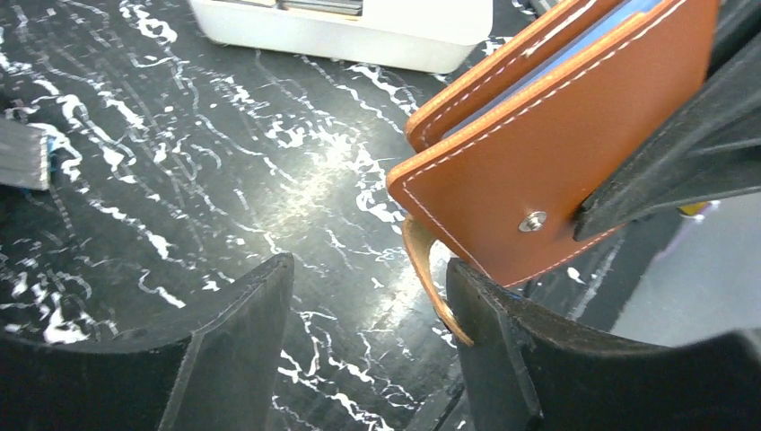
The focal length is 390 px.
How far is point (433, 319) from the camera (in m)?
0.467
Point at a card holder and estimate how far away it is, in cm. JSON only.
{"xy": [493, 188], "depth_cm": 9.9}
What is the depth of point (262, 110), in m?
0.461
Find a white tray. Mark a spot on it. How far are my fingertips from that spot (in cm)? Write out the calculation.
Where the fingertips would meet: at (367, 265), depth ≈ 14.9 cm
White tray: at (418, 35), depth ≈ 42.9 cm
Forward = object depth - fingertip depth = 42.9 - 14.9 = 28.0 cm
Right of the fingertips ≈ 5.3 cm
Down from the fingertips ≈ -22.2 cm
Straight-line distance = √(forward² + right² + down²) = √(28.0² + 5.3² + (-22.2)²) = 36.1 cm
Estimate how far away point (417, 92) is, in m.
0.501
